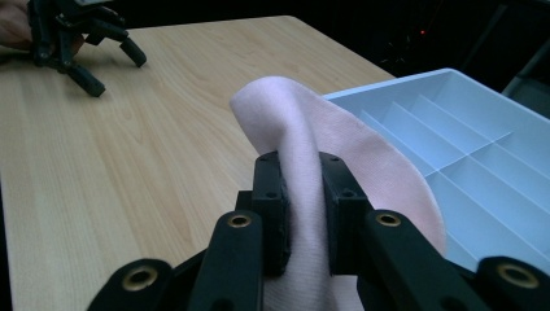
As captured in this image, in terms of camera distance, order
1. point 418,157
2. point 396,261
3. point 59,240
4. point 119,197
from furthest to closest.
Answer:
point 418,157 > point 119,197 > point 59,240 > point 396,261

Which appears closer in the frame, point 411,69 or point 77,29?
point 77,29

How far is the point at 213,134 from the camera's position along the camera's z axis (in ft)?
1.160

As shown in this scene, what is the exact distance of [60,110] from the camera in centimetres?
34.3

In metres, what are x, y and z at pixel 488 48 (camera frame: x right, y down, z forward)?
(1.403, -0.701, 1.835)

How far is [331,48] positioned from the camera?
61.5cm

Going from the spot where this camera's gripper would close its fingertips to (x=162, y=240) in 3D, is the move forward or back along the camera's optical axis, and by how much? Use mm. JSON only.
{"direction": "forward", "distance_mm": 132}

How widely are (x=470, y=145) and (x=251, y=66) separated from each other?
1.162 ft

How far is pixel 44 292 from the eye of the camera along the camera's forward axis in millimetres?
203

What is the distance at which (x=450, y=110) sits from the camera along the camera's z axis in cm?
42.4

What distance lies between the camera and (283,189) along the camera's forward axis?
83mm

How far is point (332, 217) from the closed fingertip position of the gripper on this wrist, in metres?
0.039

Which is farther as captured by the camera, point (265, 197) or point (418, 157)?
point (418, 157)

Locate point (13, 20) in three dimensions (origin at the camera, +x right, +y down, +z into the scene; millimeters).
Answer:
(-310, -161, 334)

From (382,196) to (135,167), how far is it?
26.3 cm

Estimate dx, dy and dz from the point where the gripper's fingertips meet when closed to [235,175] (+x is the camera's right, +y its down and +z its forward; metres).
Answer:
(-0.052, 0.016, 0.197)

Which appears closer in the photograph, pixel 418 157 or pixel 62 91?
pixel 418 157

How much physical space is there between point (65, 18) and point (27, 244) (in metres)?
0.278

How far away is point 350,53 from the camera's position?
61.2 cm

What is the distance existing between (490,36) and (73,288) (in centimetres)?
238.6

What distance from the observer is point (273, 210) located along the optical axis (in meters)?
0.073

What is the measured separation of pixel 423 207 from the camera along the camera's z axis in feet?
0.344

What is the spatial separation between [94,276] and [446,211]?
32.3 cm

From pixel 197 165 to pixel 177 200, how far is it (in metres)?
0.050

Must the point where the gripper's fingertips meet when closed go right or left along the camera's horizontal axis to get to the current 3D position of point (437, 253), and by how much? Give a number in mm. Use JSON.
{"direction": "right", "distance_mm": 24}

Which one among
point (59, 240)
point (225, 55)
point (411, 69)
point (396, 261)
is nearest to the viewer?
point (396, 261)

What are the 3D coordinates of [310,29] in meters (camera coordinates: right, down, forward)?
(0.088, -0.307, 0.684)
